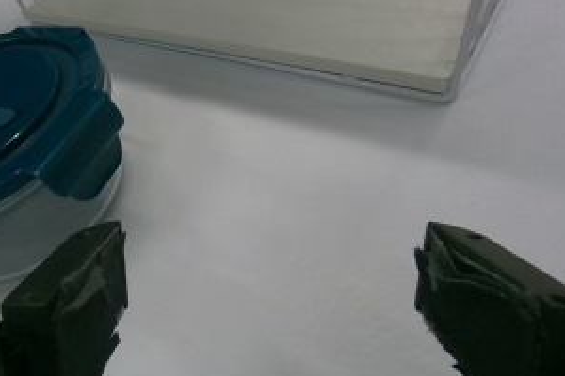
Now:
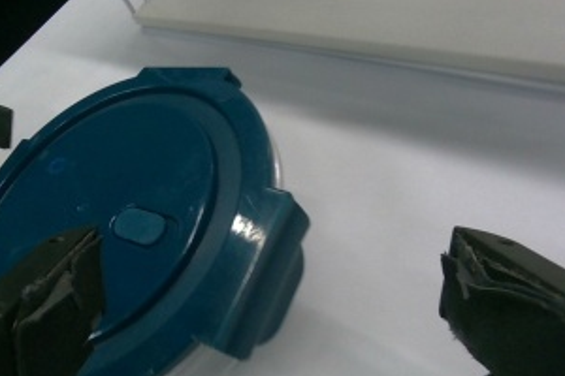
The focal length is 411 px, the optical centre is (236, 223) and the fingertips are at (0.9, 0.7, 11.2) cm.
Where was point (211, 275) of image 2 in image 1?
[44, 135]
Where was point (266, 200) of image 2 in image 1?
[90, 96]
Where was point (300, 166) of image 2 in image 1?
[145, 121]
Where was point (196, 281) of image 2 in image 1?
[32, 142]
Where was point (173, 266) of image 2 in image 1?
[14, 137]
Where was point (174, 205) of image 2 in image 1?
[23, 104]
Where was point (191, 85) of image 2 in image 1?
[52, 37]
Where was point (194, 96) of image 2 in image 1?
[53, 46]
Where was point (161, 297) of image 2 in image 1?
[3, 156]
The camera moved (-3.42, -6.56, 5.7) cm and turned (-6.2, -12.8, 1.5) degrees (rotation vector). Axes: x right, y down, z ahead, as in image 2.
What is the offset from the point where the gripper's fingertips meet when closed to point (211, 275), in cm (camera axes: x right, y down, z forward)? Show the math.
Same point in image 1: (44, 135)
Lens distortion: small
Corrected for the turn = (44, 135) rotated by (6.2, 12.8, -1.5) degrees = (141, 99)
Shift in y = 99 - 275 = -176 px
Pixels from centre = 99 - 223 = -124 px
Depth = (focal length · move down - pixels from centre · move ahead) / shift = (411 · (-6.56) - (-124) · 5.7) / (-176) = (-2696.16 - (-706.8)) / (-176) = -1989.36 / (-176) = 11.3 cm
Right of the camera = (x - centre x) · depth / focal length = (211 - 236) · 11.3 / 411 = -0.7 cm
Down from the camera = (y - centre y) · depth / focal length = (275 - 223) · 11.3 / 411 = 1.4 cm
From the fingertips = (right, down, depth) - fingertips = (-0.7, 1.4, 11.3) - (0.9, 0.7, 11.2) = (-1.6, 0.7, 0.1) cm
If I closed now, would that point be between the fingertips? yes
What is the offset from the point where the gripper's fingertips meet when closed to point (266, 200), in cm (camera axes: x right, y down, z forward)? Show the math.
Same point in image 1: (90, 96)
Lens distortion: small
Corrected for the turn = (90, 96) rotated by (6.2, 12.8, -1.5) degrees = (180, 56)
Shift in y = 56 - 200 = -144 px
Pixels from centre = 56 - 223 = -167 px
Depth = (focal length · move down - pixels from centre · move ahead) / shift = (411 · (-6.56) - (-167) · 5.7) / (-144) = (-2696.16 - (-951.9)) / (-144) = -1744.26 / (-144) = 12.1 cm
Right of the camera = (x - centre x) · depth / focal length = (266 - 236) · 12.1 / 411 = 0.9 cm
Down from the camera = (y - centre y) · depth / focal length = (200 - 223) · 12.1 / 411 = -0.7 cm
From the fingertips = (right, down, depth) - fingertips = (0.9, -0.7, 12.1) - (0.9, 0.7, 11.2) = (0.0, -1.4, 0.9) cm
If I closed now, would that point be between the fingertips? maybe
